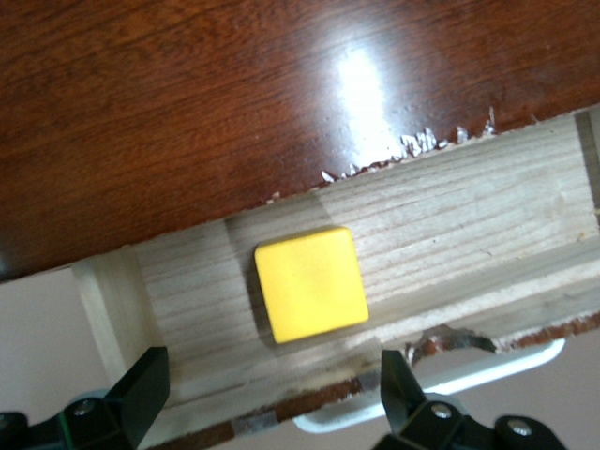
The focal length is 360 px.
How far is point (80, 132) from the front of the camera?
0.444 ft

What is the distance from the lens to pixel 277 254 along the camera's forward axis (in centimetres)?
18.0

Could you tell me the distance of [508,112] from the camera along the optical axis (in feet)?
0.464

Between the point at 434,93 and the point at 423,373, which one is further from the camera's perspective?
the point at 423,373

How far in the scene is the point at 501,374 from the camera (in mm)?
207

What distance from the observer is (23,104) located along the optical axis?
0.440 feet

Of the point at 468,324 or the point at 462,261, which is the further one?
the point at 462,261

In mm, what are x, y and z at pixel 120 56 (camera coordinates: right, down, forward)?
(-68, -64, 134)

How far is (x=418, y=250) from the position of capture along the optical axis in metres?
0.230

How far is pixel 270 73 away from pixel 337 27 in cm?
3.1

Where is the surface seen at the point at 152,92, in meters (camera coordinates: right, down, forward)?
(-0.056, -0.050, 0.135)

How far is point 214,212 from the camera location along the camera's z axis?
138mm

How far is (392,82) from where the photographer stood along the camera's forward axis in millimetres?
139

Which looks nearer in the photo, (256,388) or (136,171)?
(136,171)

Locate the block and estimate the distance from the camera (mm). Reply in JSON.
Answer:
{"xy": [309, 283], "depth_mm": 181}

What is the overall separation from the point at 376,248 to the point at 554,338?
3.98 inches
